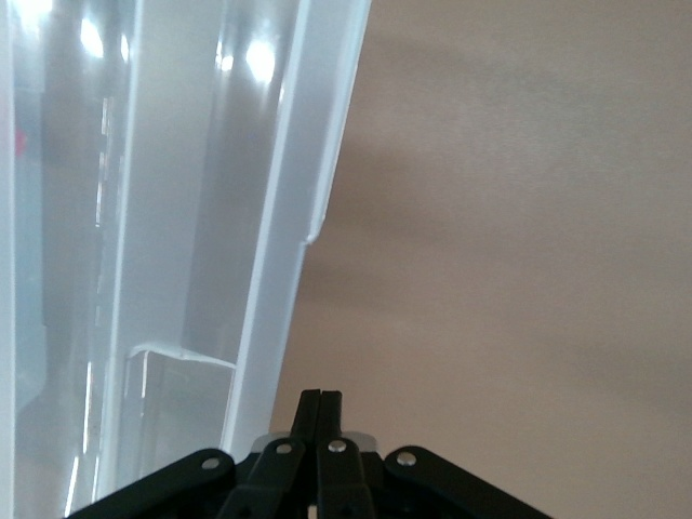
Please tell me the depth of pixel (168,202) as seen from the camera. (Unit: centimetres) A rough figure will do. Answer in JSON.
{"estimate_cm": 29}
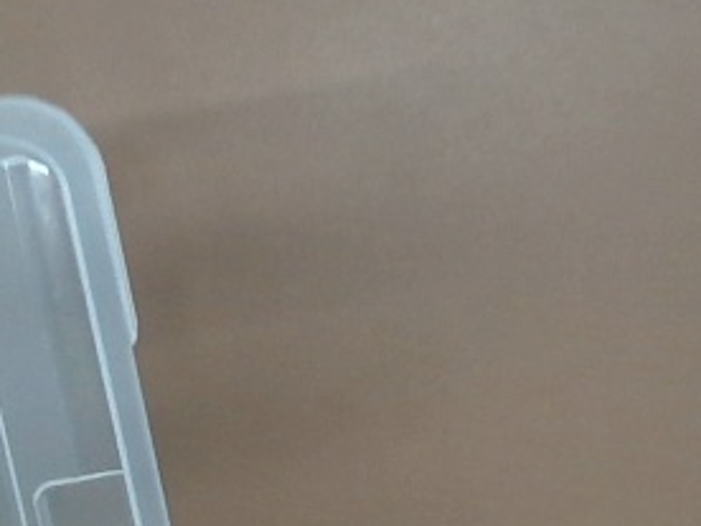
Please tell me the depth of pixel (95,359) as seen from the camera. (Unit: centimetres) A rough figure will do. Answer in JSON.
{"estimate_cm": 40}
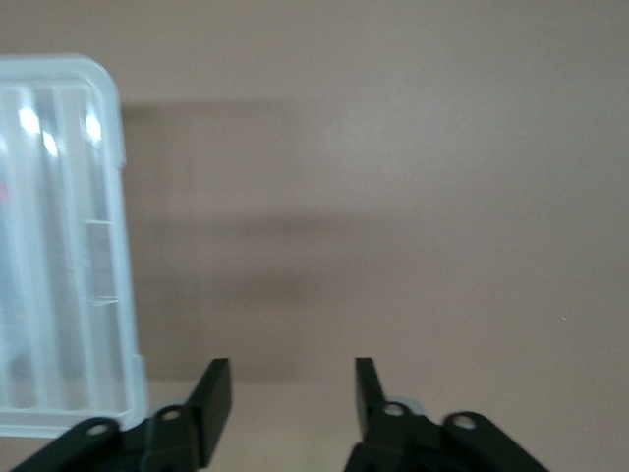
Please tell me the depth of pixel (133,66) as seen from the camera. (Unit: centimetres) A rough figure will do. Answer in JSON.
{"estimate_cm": 52}
